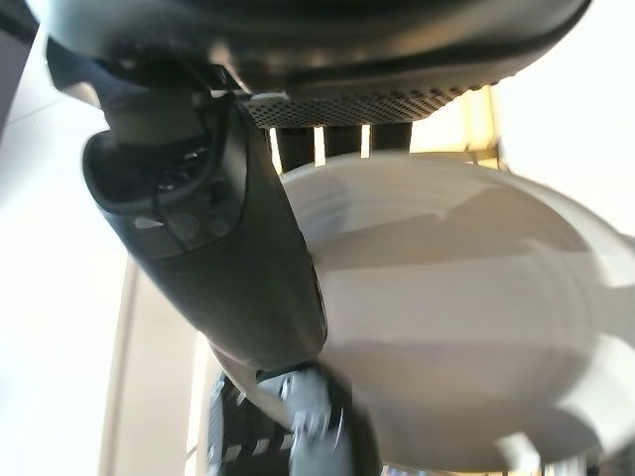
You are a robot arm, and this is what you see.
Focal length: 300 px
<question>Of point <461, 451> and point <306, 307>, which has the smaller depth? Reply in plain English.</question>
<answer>Point <306, 307> is nearer the lens.</answer>
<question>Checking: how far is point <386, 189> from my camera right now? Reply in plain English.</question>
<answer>Around 11.0 cm.</answer>
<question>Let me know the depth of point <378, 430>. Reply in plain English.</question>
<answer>It's roughly 13.7 cm from the lens.</answer>
